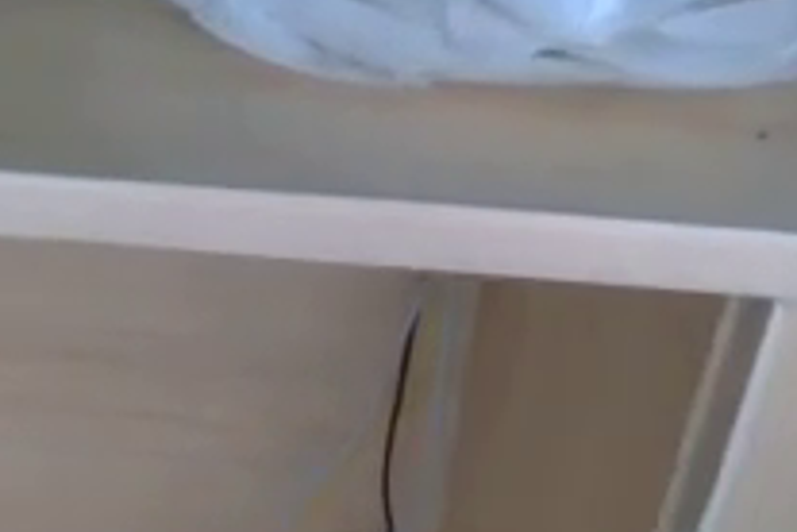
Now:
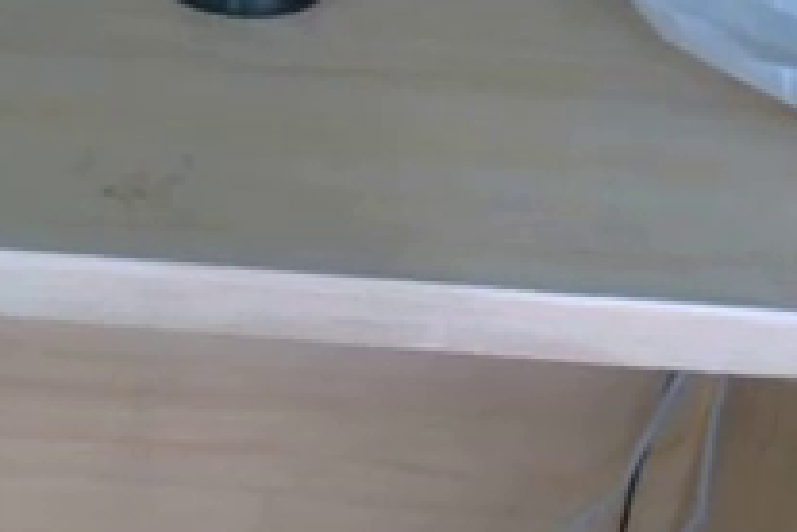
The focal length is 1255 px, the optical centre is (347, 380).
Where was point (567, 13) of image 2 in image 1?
out of view
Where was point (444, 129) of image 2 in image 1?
out of view
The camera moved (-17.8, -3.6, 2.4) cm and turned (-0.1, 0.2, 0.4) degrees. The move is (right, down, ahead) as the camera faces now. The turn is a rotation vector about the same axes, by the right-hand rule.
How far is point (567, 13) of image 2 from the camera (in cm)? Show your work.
Match in image 1: out of view, so can't triangulate
Estimated depth ~ 41.0 cm
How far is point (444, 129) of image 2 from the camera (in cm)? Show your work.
Match in image 1: out of view, so can't triangulate
Estimated depth ~ 34.3 cm
